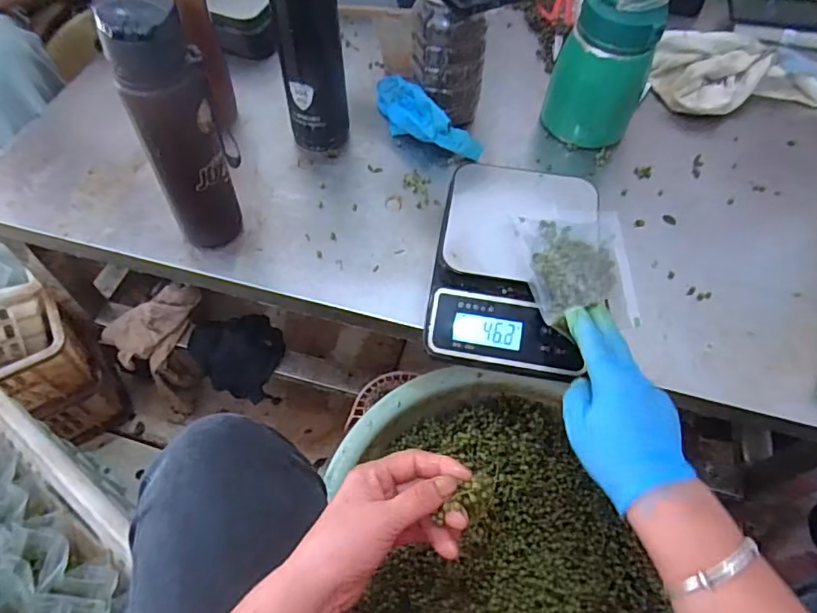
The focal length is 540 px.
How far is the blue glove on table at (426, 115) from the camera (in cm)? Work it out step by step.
Opposite edges: (387, 76), (477, 161)
Real span: about 14.8 cm
Span in the image = sqrt((477 - 387)^2 + (161 - 76)^2) = 124 px
Distance = focal length * real span / span in the image = 540 * 14.8 / 124 = 64.5 cm
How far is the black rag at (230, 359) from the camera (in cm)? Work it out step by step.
Opposite edges: (187, 348), (286, 348)
Real span: about 14.0 cm
Span in the image = 286 - 187 = 99 px
Distance = focal length * real span / span in the image = 540 * 14.0 / 99 = 76.4 cm
